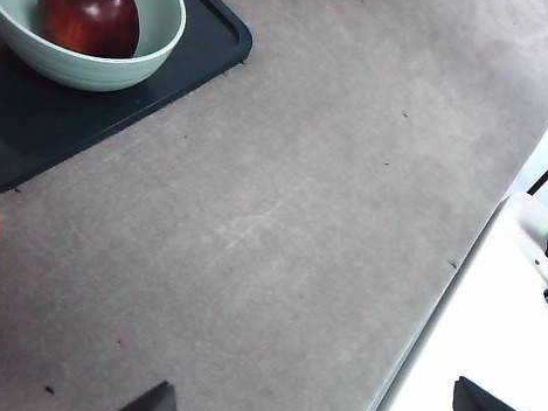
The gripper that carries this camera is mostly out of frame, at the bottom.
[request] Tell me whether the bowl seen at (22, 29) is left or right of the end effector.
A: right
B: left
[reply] B
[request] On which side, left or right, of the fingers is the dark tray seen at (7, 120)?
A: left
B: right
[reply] A
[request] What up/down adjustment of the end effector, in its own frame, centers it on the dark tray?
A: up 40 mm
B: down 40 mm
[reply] A
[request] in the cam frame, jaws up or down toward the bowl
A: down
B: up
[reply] B
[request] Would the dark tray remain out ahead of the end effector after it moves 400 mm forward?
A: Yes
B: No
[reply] B
